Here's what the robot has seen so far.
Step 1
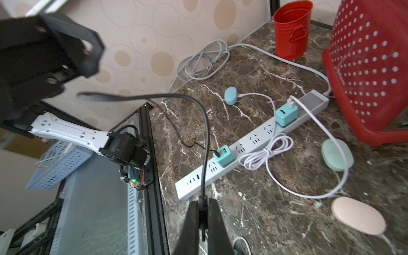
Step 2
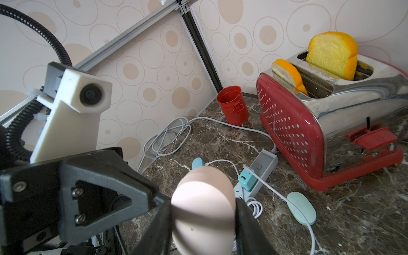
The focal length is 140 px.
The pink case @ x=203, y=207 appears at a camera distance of 0.081 m.
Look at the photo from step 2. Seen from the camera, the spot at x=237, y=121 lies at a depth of 0.545 m.
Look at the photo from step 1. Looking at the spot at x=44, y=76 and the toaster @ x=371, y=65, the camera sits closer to the spot at x=44, y=76.
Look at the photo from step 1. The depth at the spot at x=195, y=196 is 0.389 m.
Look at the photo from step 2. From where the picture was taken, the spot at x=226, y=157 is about 0.490 m away.
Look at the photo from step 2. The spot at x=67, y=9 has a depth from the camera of 0.435 m.
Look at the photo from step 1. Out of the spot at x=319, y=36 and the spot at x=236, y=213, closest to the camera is the spot at x=236, y=213.
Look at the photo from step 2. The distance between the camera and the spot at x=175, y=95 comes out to 0.709 m.
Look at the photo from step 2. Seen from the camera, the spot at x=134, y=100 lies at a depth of 0.613 m.
